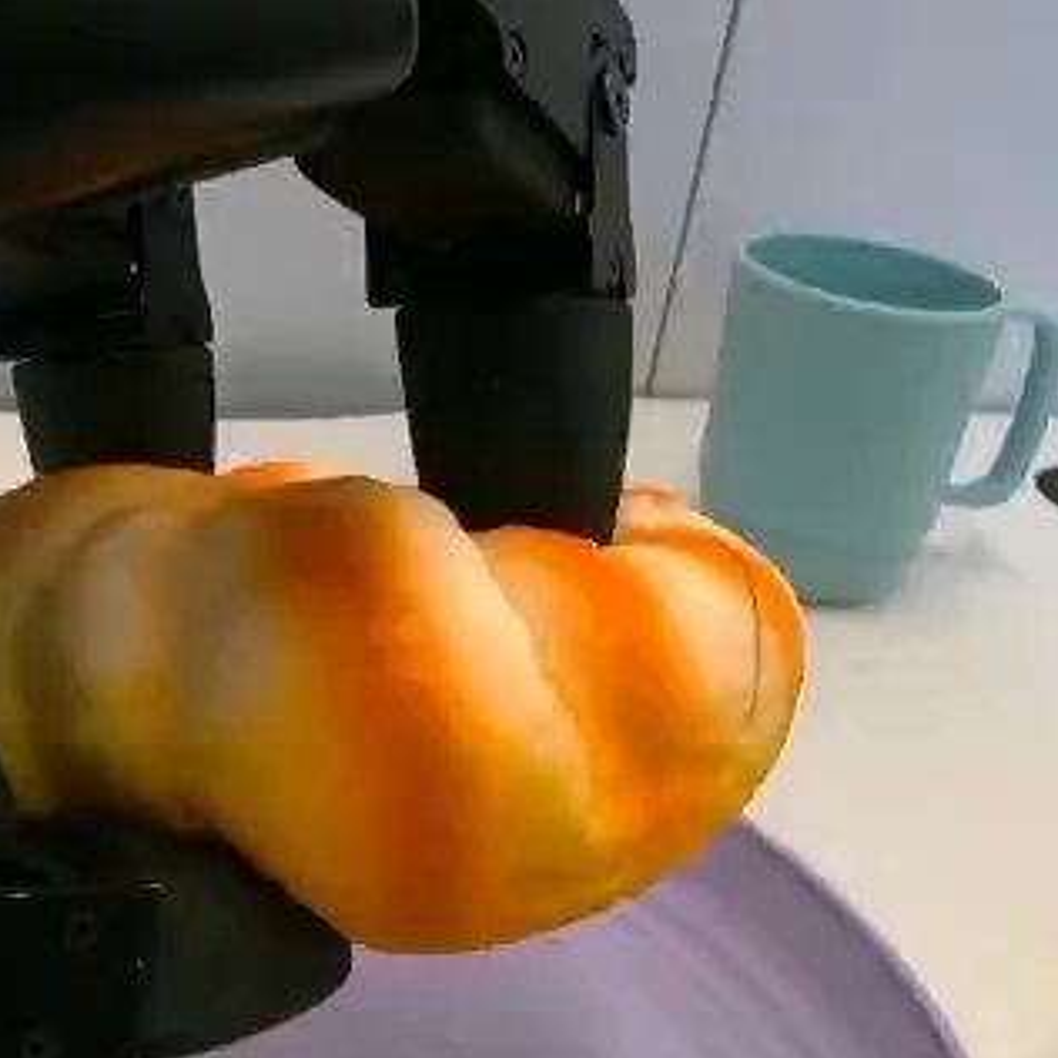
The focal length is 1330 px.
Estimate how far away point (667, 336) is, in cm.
51.0
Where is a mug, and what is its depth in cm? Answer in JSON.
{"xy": [855, 363], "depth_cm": 35.2}
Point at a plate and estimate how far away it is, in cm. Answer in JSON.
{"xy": [711, 1056], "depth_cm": 23.4}
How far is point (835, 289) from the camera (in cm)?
39.7
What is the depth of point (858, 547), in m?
0.382
